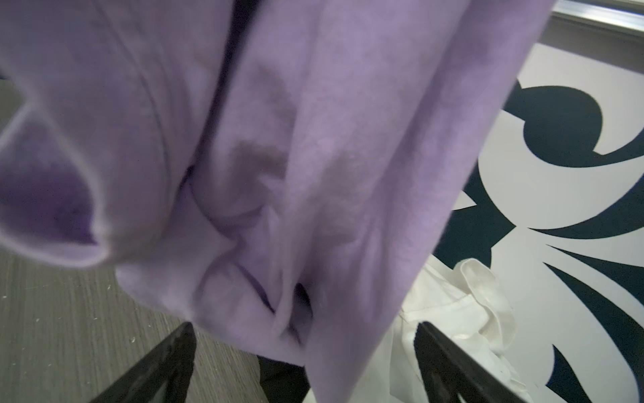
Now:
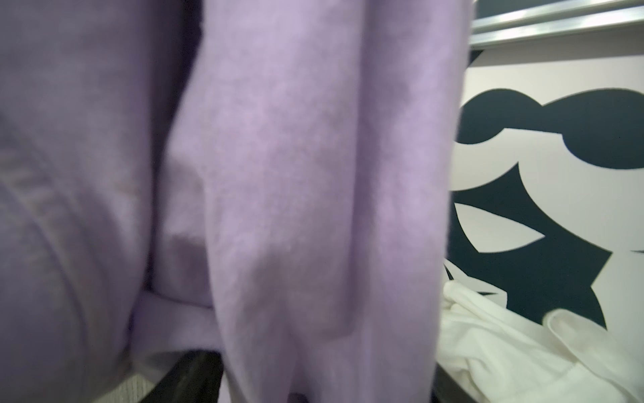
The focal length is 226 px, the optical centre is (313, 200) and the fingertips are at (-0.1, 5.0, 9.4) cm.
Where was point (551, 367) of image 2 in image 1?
[452, 295]
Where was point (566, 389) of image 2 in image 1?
[456, 309]
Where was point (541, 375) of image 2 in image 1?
[444, 299]
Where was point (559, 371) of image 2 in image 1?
[456, 298]
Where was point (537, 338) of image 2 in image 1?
[446, 276]
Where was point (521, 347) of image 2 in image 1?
[437, 280]
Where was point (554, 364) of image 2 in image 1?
[455, 293]
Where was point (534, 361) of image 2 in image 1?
[443, 290]
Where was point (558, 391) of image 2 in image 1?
[451, 309]
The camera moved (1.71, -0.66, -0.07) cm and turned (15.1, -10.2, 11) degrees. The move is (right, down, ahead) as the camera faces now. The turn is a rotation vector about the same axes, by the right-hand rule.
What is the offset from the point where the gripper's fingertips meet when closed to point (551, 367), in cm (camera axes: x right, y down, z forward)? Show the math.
In image 1: (452, 295)
Lens distortion: small, but non-square pixels can throw off triangulation
Depth by eye ≈ 17.1 cm
Right of the camera ≈ 18.2 cm
Down from the camera ≈ 11.9 cm
From the fingertips = (right, down, depth) - fingertips = (18.2, 11.9, 17.1) - (-0.1, 5.0, 9.4) = (18.3, 6.9, 7.7) cm
Would the fingertips close on that exact spot? no
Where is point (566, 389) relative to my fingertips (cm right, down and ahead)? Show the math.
In image 1: (456, 309)
Lens distortion: small, but non-square pixels can throw off triangulation
Depth by eye ≈ 15.7 cm
Right of the camera ≈ 17.7 cm
Down from the camera ≈ 12.4 cm
From the fingertips = (right, down, depth) - fingertips = (17.7, 12.4, 15.7) - (-0.1, 5.0, 9.4) = (17.8, 7.4, 6.3) cm
Would the fingertips close on that exact spot? no
